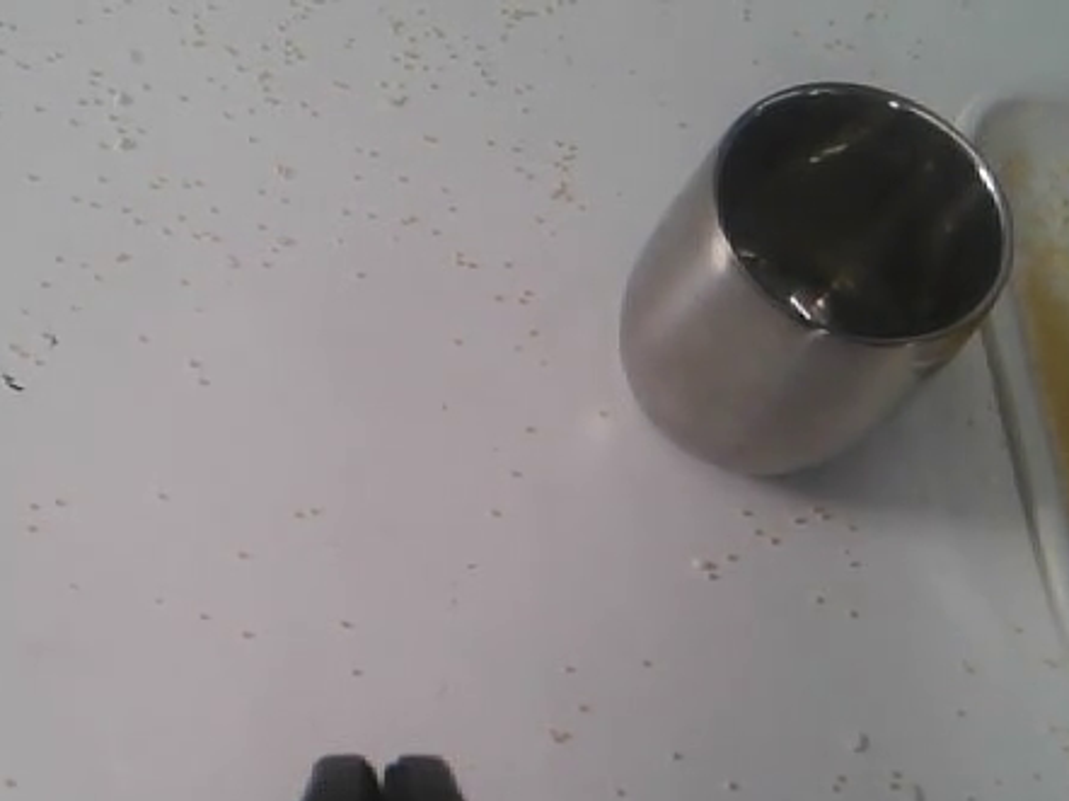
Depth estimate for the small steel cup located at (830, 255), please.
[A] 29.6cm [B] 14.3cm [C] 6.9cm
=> [A] 29.6cm
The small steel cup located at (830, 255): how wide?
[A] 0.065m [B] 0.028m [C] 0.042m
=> [A] 0.065m
